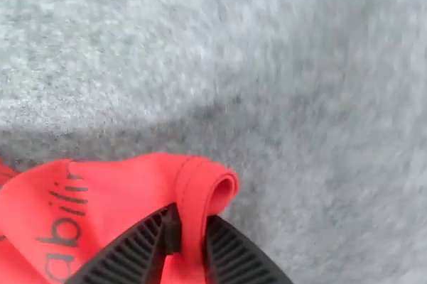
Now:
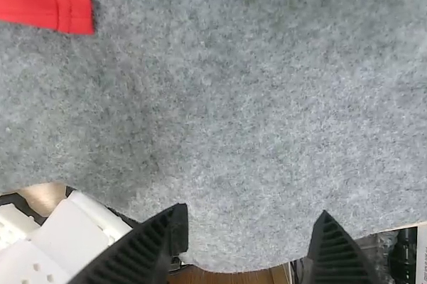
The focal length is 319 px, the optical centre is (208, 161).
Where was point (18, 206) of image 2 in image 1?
out of view
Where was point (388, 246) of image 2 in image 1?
out of view
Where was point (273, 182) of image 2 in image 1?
out of view
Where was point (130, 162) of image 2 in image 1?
out of view
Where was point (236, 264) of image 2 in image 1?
out of view
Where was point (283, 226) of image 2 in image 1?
out of view
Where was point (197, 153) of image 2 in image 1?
out of view
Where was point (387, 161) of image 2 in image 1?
out of view
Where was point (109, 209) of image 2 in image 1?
out of view
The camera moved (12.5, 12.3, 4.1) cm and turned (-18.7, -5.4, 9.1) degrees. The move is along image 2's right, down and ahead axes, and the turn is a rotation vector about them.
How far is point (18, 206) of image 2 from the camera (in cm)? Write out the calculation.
In image 1: out of view, so can't triangulate
Depth by eye ≈ 23.1 cm
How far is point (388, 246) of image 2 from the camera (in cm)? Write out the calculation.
In image 1: out of view, so can't triangulate
Depth by eye ≈ 109.5 cm
